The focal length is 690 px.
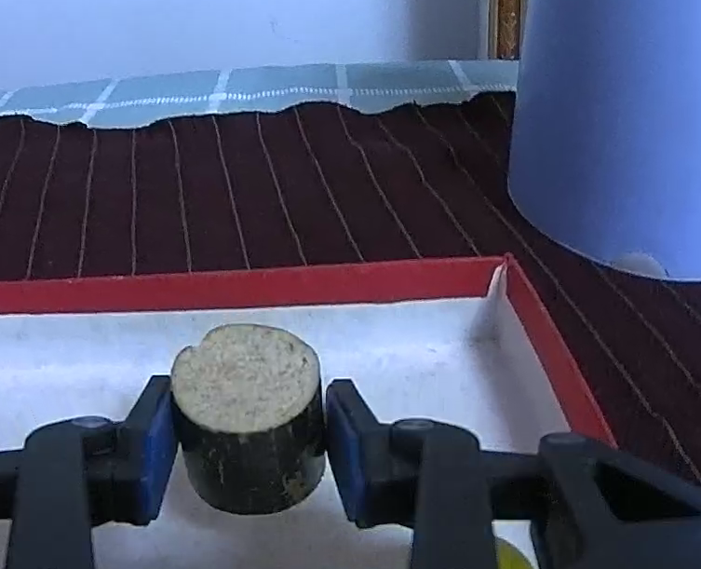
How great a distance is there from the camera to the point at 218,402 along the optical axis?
125mm

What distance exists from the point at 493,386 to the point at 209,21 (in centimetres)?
61.7

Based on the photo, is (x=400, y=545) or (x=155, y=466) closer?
(x=155, y=466)

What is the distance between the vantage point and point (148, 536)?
176 mm

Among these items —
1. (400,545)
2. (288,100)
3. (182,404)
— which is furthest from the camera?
(288,100)

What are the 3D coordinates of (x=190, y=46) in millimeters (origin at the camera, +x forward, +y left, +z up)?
(727, 175, 266)

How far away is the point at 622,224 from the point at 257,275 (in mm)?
159

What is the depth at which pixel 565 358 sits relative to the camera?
19.3 centimetres

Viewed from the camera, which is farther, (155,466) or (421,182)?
(421,182)

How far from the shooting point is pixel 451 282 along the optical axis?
0.758 feet

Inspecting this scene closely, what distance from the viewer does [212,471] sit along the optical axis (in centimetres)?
12.8

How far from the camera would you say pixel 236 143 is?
387 mm

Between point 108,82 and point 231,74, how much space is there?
0.102m

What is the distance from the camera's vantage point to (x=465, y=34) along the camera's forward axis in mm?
703

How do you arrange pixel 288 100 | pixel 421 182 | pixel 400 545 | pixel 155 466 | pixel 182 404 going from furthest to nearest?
pixel 288 100
pixel 421 182
pixel 400 545
pixel 182 404
pixel 155 466

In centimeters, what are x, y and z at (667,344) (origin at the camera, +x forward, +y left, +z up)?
(24.3, -12.0, -2.4)

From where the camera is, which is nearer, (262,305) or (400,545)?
(400,545)

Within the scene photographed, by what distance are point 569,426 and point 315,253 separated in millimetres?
149

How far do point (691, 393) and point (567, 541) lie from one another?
175 mm

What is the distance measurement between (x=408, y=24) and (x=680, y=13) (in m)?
0.506

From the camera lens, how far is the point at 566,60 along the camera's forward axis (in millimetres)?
275

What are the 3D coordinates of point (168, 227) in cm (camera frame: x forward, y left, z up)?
(31.7, 8.5, 2.6)

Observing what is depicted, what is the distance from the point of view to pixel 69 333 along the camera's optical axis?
0.223 m
